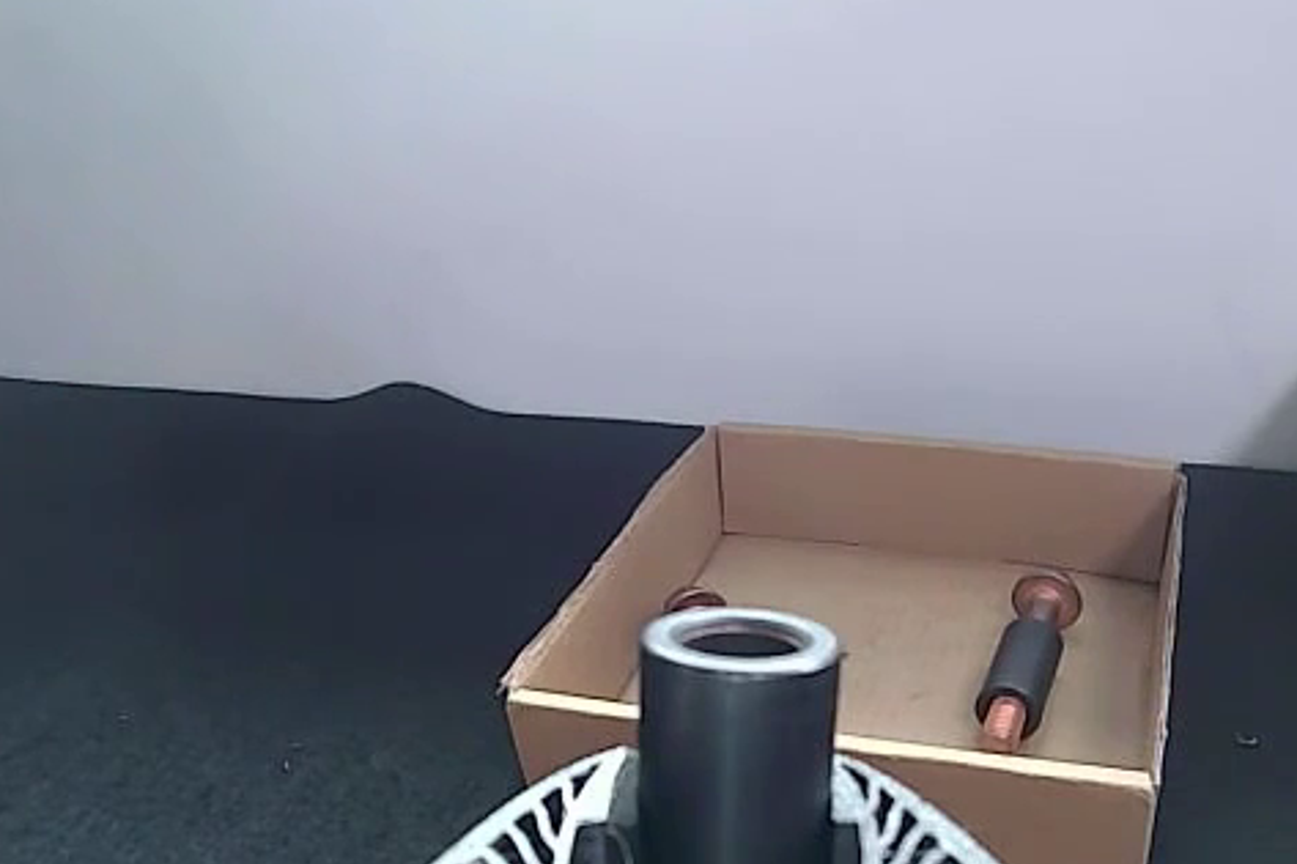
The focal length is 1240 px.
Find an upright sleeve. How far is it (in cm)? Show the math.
Location: (738, 851)
Endpoints: (639, 812), (828, 816)
Span in the image = √((828 - 639)² + (816 - 812)²) = 189 px
True span ≈ 1.8 cm
Depth = focal length · true span / span in the image = 1240 · 1.8 / 189 = 11.8 cm
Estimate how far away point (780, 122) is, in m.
0.461
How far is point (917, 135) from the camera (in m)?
0.451
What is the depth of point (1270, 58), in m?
0.411
